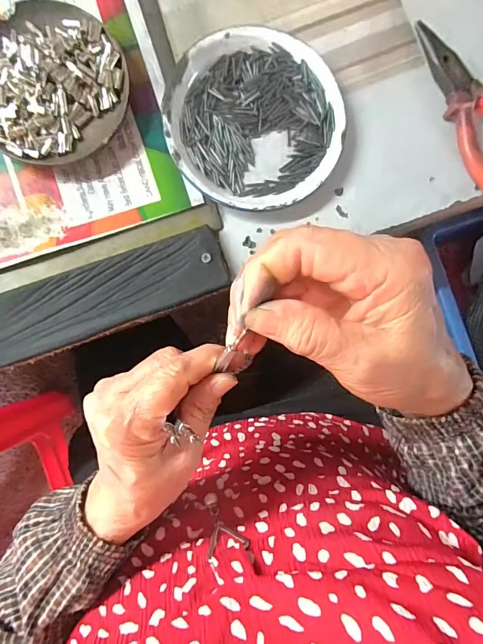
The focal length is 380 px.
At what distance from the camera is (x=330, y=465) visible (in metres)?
0.30

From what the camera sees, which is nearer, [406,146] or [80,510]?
[80,510]

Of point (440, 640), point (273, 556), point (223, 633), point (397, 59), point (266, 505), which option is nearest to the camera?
point (440, 640)

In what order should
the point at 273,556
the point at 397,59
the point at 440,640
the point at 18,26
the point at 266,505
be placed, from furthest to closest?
1. the point at 397,59
2. the point at 18,26
3. the point at 266,505
4. the point at 273,556
5. the point at 440,640

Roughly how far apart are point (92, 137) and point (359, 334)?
0.25 meters

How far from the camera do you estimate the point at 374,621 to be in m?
0.17

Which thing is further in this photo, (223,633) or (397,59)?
(397,59)

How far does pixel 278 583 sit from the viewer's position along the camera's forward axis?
7.86 inches

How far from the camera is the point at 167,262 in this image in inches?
11.47

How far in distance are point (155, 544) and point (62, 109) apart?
0.32m

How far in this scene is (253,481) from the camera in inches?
11.08

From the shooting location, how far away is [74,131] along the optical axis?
0.29 metres

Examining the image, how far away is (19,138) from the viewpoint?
0.28 metres

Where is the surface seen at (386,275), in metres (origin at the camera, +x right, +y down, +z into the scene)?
(0.057, -0.017, 0.156)

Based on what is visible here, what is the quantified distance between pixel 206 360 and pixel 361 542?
0.14m

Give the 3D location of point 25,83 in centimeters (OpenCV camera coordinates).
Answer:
(-15.1, -16.3, 28.1)

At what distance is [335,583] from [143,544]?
137 millimetres

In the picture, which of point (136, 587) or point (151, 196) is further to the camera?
point (151, 196)

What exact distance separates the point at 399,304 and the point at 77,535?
0.732 ft

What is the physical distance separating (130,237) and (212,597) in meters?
0.25

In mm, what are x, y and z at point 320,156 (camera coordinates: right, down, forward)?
(61, -126, 315)

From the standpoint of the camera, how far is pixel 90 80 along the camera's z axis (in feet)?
0.96

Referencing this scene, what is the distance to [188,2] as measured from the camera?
32.8cm
